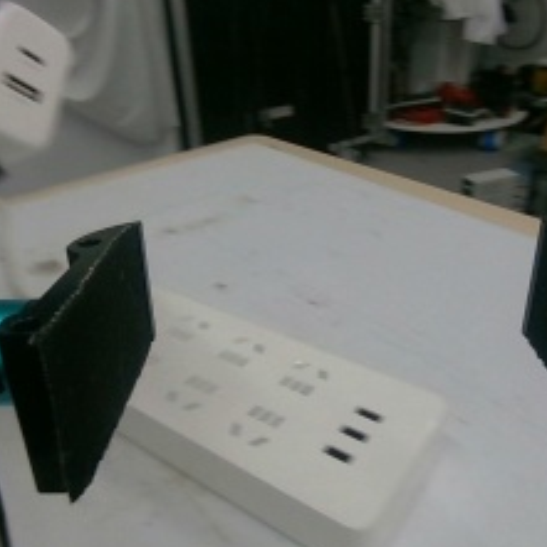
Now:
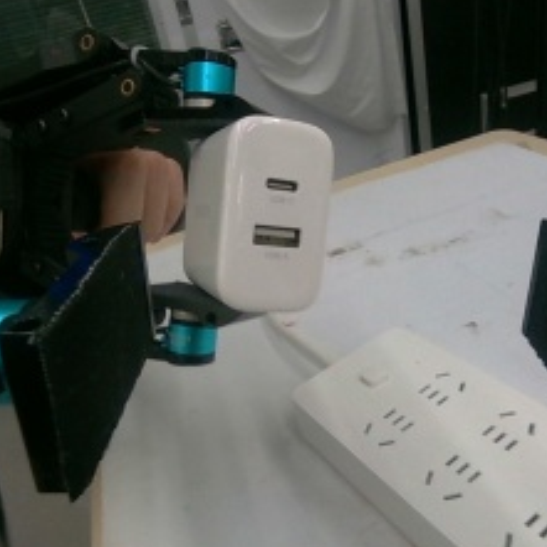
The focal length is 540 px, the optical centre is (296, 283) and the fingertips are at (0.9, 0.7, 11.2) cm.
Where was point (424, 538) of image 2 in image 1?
[168, 447]
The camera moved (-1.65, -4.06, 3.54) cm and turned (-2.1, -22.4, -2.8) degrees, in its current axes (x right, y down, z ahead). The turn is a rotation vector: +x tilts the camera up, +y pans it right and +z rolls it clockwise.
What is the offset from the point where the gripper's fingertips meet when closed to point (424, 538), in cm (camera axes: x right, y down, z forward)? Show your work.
Match in image 1: (168, 447)
Lens distortion: small
Corrected for the turn = (168, 447) rotated by (2.1, 22.4, 2.8) degrees = (375, 422)
Disparity in y = 422 − 538 = -116 px
Pixels from centre = 422 − 283 = 139 px
Depth = (focal length × move down − pixels from centre × move ahead) / disparity = (540 × (-4.06) − 139 × 3.54) / (-116) = (-2192.4 − 492.06) / (-116) = -2684.46 / (-116) = 23.1 cm
Right of the camera = (x − centre x) × depth / focal length = (424 − 296) × 23.1 / 540 = 5.5 cm
Down from the camera = (y − centre y) × depth / focal length = (538 − 283) × 23.1 / 540 = 10.9 cm
From the fingertips = (right, down, depth) − fingertips = (5.5, 10.9, 23.1) − (0.9, 0.7, 11.2) = (4.6, 10.2, 11.9) cm
Would the fingertips close on that exact spot? no
